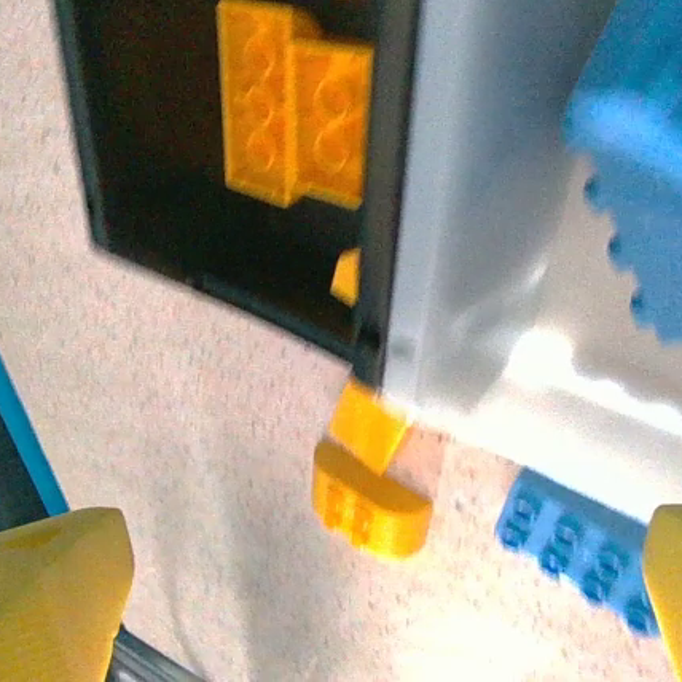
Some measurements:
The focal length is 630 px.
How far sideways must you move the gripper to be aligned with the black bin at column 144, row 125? left by 7.8 cm
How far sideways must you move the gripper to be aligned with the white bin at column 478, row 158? right by 1.9 cm
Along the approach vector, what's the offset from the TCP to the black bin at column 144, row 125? 13.9 cm
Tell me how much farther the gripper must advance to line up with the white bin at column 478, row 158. 6.0 cm
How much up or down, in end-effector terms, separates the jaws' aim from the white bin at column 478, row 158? up by 4.3 cm
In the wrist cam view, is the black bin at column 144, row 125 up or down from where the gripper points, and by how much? up by 3.6 cm
